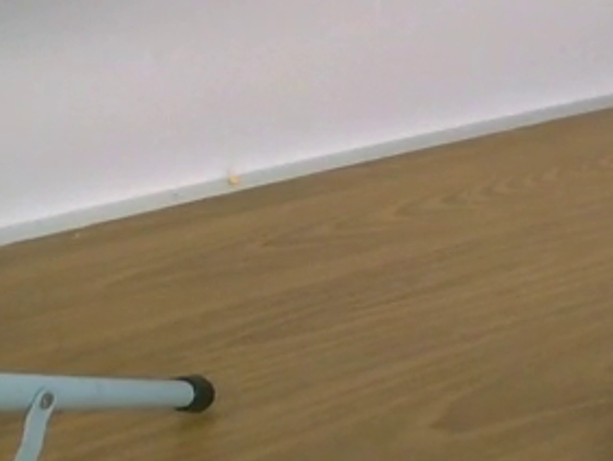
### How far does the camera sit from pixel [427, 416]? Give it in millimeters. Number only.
444

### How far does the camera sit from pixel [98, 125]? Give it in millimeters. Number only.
557

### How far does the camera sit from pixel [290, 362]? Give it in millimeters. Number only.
471

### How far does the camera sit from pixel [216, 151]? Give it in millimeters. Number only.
603

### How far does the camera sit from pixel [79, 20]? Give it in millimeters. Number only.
514

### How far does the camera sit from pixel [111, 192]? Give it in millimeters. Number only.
590

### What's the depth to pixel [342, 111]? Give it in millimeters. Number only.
624

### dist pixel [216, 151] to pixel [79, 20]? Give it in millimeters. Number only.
131

